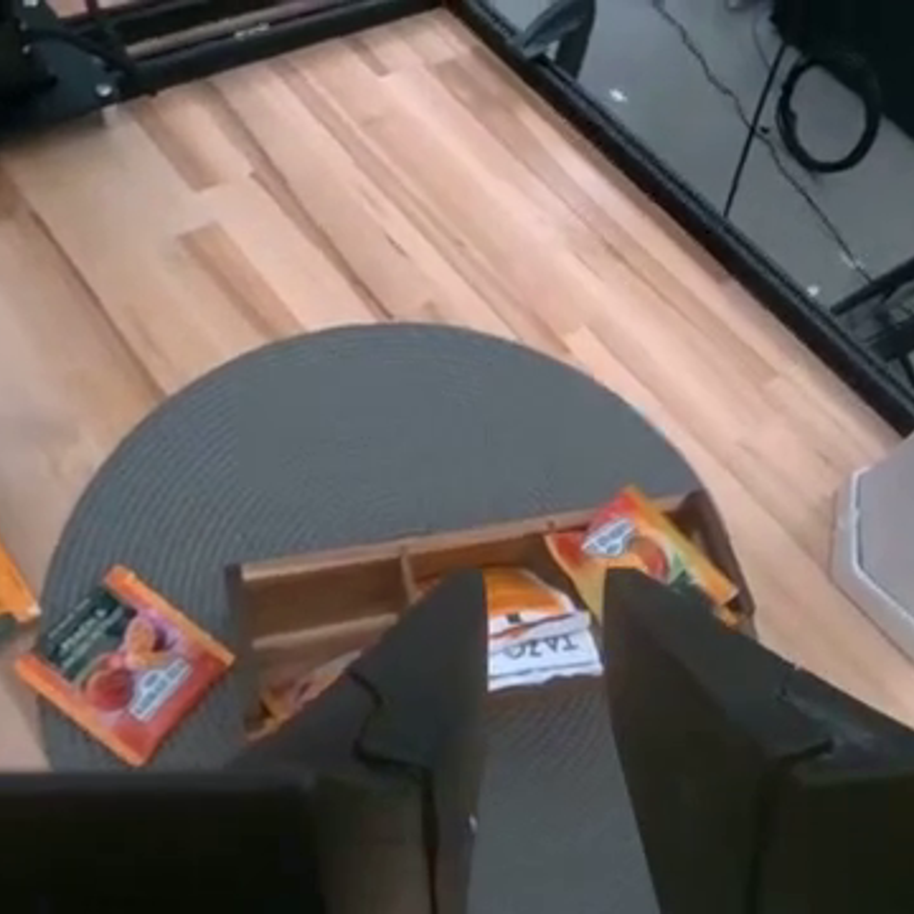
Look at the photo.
Does the orange paper tea sachet near (123, 661) span less than 19 cm in width? Answer yes or no. -> Yes.
in the image, relative to the orange paper tea sachet near (123, 661), is the wooden tray near (316, 600) left or right? -> Right.
